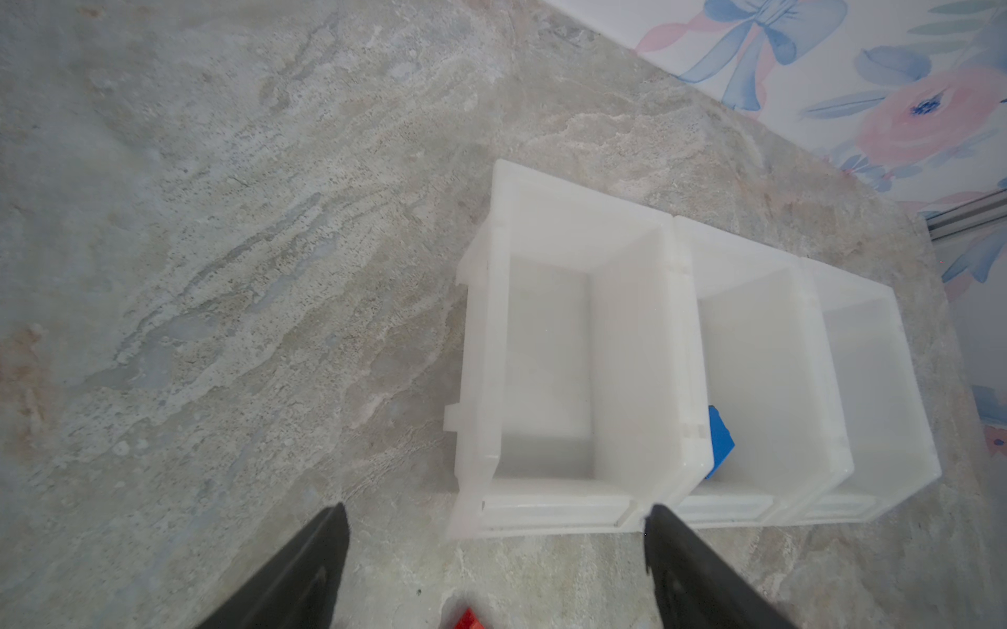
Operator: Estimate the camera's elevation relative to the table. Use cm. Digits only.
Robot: 22.8
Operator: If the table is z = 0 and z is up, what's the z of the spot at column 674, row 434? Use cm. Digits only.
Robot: 7.5
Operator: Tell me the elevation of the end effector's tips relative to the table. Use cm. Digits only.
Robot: 13.0
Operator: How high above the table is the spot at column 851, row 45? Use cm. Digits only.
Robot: 8.5
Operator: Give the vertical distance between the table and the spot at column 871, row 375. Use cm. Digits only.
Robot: 5.6
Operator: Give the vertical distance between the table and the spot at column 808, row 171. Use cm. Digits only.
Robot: 0.0
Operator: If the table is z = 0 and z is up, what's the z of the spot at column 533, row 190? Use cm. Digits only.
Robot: 7.8
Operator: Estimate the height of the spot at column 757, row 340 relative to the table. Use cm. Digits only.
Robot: 4.6
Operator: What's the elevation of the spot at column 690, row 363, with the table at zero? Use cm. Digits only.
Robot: 7.9
